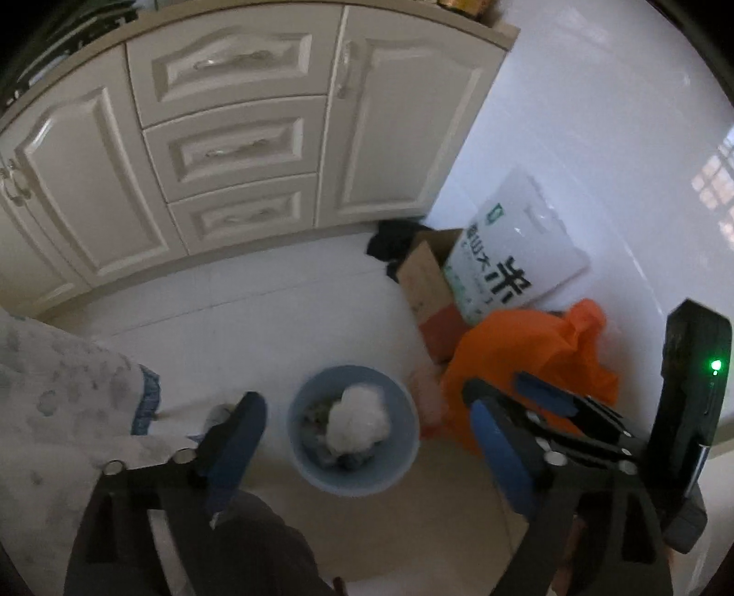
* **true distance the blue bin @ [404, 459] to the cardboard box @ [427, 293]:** 42.1cm
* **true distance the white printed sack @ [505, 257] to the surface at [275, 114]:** 52.2cm
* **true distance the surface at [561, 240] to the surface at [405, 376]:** 46.9cm
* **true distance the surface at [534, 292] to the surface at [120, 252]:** 93.7cm
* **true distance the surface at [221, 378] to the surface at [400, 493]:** 49.5cm
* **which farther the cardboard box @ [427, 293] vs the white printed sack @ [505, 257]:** the cardboard box
